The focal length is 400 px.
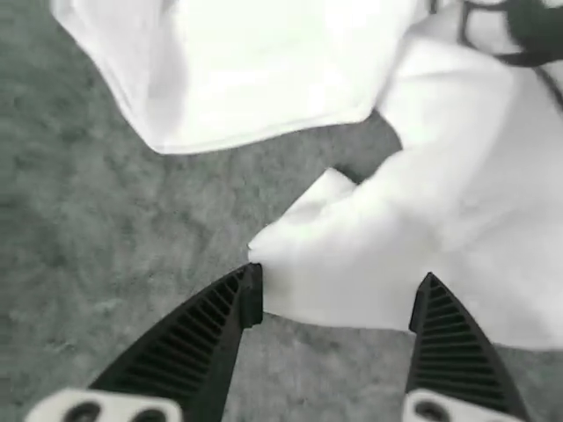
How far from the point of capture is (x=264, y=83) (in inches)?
5.35

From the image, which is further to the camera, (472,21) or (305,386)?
(305,386)

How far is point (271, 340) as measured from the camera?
0.516ft

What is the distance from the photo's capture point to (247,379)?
0.527 ft

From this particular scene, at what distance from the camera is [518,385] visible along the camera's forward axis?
16.9cm

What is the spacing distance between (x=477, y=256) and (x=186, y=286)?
108 mm

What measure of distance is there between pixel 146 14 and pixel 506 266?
153mm

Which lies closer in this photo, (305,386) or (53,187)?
(53,187)

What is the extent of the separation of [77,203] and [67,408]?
91 mm

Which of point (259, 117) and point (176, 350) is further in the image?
point (259, 117)

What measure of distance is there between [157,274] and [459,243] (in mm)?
112

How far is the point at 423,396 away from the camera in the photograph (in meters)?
0.075

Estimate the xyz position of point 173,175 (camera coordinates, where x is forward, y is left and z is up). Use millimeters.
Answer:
(142, 42, 13)

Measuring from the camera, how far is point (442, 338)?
9.5 cm

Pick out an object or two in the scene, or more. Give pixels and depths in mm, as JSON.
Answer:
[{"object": "white shirt", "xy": [422, 201], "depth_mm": 142}]

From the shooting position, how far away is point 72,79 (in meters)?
0.134

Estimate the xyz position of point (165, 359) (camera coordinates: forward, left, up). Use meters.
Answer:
(0.087, 0.027, -0.032)

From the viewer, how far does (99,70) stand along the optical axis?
133 millimetres
